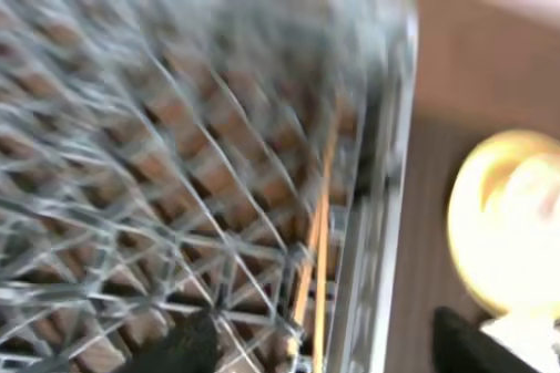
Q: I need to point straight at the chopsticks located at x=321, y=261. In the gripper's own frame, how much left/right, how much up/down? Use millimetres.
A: right by 2 mm; down by 116 mm
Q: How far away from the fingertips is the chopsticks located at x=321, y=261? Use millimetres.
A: 221 mm
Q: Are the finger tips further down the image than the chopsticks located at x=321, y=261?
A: yes
